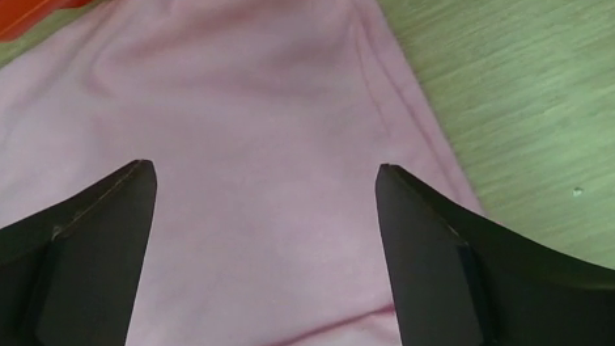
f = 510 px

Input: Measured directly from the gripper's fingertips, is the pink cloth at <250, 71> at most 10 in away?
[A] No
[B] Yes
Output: B
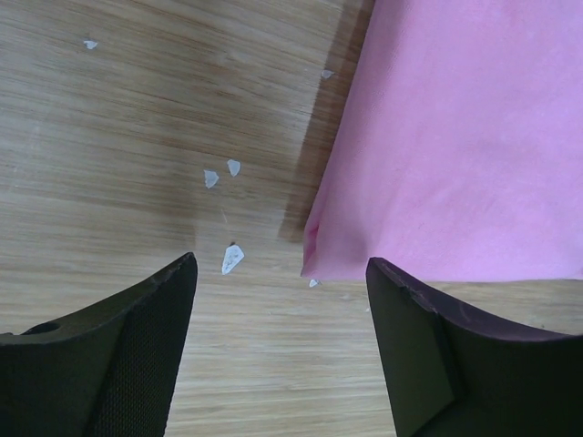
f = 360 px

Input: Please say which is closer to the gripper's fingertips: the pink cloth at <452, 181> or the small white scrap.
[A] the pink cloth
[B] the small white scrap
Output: B
